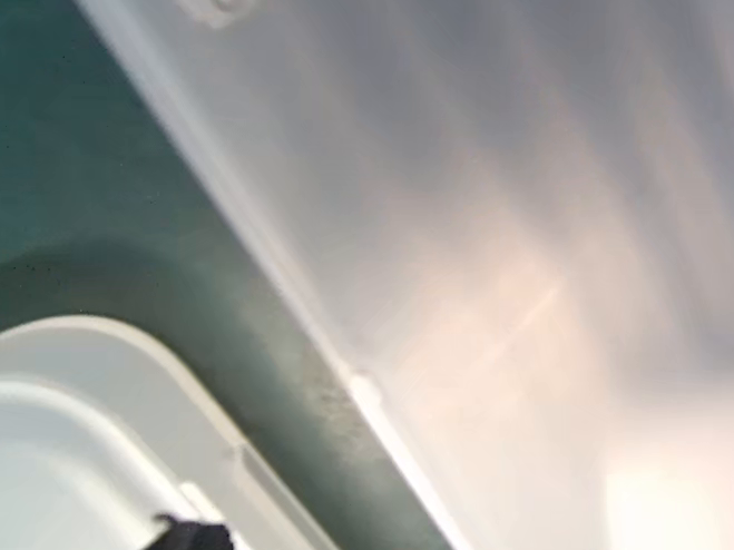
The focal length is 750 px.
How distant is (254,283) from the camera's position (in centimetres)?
13.5

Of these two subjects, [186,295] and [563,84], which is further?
[186,295]

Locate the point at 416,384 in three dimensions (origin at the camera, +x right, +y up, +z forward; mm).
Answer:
(10, -17, 135)

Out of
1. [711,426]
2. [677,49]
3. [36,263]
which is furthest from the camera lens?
[36,263]

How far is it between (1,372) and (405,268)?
7.2 cm

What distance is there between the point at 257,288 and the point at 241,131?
0.086 ft

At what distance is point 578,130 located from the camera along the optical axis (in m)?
0.106

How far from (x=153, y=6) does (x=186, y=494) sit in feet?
0.263

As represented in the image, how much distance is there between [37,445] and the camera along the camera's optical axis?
0.156 meters

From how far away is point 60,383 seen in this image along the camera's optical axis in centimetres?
14.9

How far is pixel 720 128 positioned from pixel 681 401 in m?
0.046

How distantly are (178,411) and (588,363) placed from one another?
7.2 cm

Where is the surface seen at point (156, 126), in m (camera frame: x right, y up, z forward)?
(-0.031, 0.022, 0.126)

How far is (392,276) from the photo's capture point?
0.414 ft

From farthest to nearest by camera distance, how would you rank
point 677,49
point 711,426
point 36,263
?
point 36,263 → point 711,426 → point 677,49

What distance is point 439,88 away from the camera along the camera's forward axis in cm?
11.0

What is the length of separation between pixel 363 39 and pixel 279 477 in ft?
0.266

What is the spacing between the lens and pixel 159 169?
130 mm

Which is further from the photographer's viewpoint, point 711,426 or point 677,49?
point 711,426

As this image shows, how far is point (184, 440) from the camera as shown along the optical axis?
0.149 meters

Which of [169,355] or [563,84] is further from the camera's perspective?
[169,355]

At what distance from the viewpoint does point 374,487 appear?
0.149m

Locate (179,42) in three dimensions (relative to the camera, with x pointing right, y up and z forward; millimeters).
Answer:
(-26, 32, 118)
